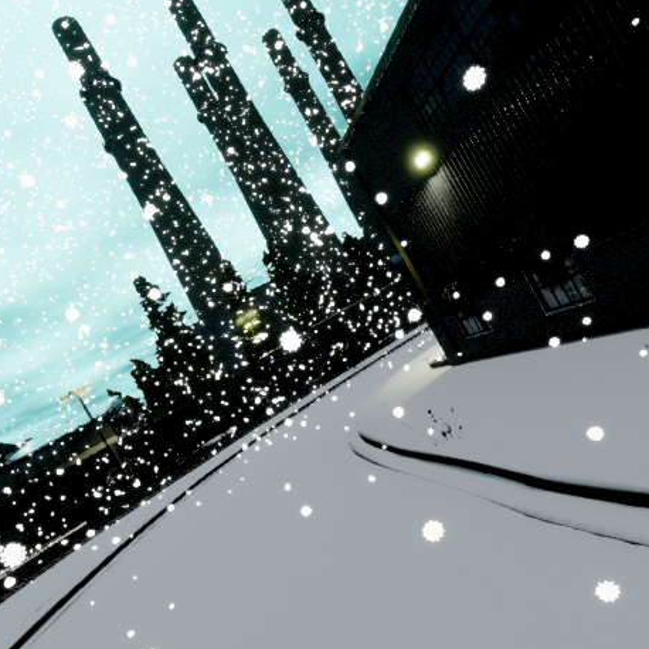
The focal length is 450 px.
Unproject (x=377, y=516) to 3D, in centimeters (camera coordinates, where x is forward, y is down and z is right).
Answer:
(732, 320, 90)

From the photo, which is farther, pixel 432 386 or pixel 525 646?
pixel 432 386

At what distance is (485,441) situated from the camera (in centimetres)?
704

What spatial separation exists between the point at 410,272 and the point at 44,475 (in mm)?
41046

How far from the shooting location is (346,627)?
193 inches

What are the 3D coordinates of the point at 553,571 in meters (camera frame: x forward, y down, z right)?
(3.97, 2.29, 2.12)

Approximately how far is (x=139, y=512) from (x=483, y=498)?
2271 centimetres

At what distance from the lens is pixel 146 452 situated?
1411 inches

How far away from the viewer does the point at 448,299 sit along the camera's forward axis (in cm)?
1379

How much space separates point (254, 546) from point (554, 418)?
21.3 ft

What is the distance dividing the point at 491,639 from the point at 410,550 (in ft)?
7.00

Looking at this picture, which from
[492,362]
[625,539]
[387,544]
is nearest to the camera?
[625,539]

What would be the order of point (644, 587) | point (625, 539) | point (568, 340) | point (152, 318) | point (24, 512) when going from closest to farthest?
point (644, 587), point (625, 539), point (568, 340), point (24, 512), point (152, 318)

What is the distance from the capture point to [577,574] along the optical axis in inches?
149

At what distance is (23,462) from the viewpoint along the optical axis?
4065 cm

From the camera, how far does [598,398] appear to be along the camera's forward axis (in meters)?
6.30

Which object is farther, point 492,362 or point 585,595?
point 492,362

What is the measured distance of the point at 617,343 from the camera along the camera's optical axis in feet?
26.7

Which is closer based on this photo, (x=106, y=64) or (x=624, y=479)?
(x=624, y=479)

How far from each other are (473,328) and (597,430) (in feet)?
28.6

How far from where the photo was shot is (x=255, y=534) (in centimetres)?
995

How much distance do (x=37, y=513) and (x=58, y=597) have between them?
1788 cm

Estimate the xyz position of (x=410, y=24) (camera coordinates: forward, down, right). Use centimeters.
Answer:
(1003, -638, 187)
